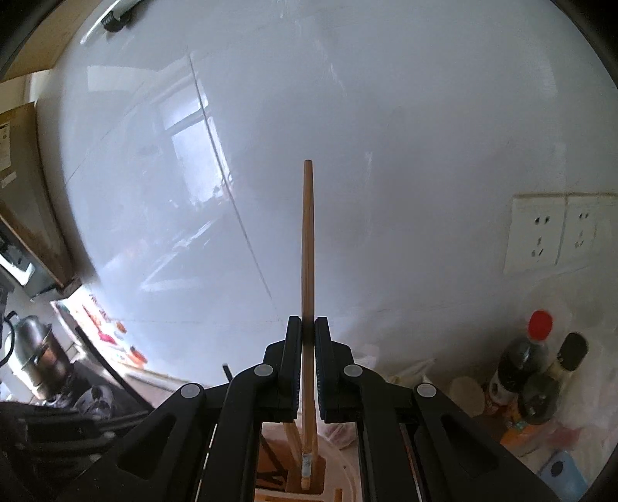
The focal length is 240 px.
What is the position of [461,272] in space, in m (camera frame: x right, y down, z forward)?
(0.160, 0.009, 0.216)

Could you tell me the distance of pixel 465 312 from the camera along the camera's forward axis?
23.8cm

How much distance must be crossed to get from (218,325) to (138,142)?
0.274m

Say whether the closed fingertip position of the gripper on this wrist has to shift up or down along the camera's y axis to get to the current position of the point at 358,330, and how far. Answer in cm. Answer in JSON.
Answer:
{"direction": "down", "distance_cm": 4.5}

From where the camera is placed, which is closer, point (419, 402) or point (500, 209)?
point (419, 402)

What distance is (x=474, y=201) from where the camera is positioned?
7.09 inches

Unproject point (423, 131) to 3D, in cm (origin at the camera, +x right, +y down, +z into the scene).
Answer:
(9.5, -11.2, 16.3)

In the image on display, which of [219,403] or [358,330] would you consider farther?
[358,330]

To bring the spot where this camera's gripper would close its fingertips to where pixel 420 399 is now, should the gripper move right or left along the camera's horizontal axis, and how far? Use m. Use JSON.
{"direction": "right", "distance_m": 0.035}

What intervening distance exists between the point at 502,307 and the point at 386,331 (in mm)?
159

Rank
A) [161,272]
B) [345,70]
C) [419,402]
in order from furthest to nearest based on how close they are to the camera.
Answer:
[161,272], [345,70], [419,402]

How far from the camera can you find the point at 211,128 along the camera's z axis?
191 mm

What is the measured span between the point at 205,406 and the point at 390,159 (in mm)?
208

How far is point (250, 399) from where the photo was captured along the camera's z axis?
0.206 feet

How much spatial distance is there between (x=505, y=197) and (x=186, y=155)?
330 mm

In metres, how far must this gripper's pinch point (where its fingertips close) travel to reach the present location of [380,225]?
0.126

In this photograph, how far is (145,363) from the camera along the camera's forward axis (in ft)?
1.548

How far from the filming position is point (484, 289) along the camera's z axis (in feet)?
0.717

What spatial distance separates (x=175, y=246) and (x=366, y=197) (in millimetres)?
234

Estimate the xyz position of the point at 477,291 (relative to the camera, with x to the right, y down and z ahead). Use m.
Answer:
(0.191, 0.032, 0.222)

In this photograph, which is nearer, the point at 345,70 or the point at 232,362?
the point at 345,70

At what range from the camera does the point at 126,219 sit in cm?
26.3

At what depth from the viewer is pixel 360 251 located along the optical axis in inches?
8.97

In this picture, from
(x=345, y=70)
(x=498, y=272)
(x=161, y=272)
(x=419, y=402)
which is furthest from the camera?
(x=161, y=272)

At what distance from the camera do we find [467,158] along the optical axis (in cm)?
16.3

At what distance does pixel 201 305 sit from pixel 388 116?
319 mm

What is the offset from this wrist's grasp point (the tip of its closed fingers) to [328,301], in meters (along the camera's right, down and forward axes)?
(0.018, 0.006, 0.133)
